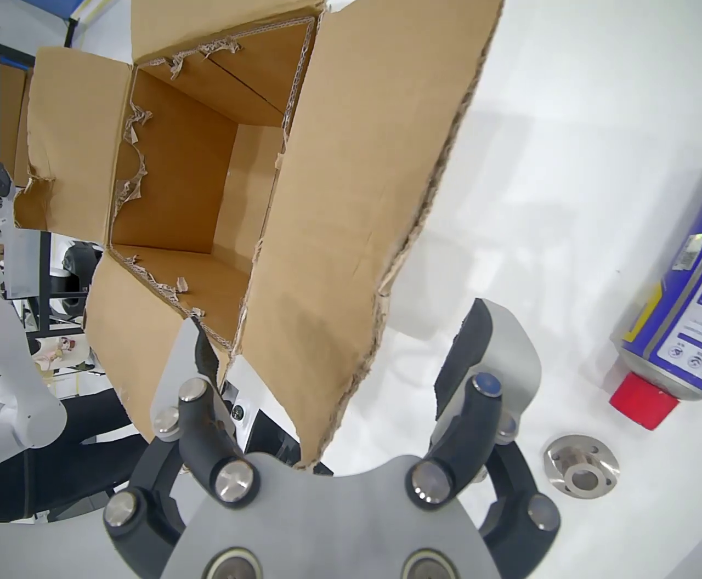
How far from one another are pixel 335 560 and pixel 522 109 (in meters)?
0.332

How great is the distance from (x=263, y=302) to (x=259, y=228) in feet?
0.863

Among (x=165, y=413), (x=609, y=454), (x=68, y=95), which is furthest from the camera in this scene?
(x=68, y=95)

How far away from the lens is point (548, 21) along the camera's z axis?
0.709 feet

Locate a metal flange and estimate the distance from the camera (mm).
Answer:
(581, 472), 202 mm

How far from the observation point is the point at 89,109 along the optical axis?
30.3 centimetres

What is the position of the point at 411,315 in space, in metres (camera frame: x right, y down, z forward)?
(0.073, 0.030, 0.295)

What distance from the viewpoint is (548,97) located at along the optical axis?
0.222 m

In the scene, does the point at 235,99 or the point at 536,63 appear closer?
the point at 536,63

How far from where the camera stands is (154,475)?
6.8 centimetres

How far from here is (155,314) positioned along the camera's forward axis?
25.8 cm

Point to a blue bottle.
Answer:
[669,329]

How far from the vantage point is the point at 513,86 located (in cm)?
23.6

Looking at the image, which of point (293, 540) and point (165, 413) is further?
point (165, 413)

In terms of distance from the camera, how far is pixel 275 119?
34.9 cm

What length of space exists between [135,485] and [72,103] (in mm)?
462

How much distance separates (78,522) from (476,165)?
72.2 centimetres

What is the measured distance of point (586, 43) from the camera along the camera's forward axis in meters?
0.203

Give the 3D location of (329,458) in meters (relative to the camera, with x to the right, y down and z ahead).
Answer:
(-0.020, 0.229, 0.361)
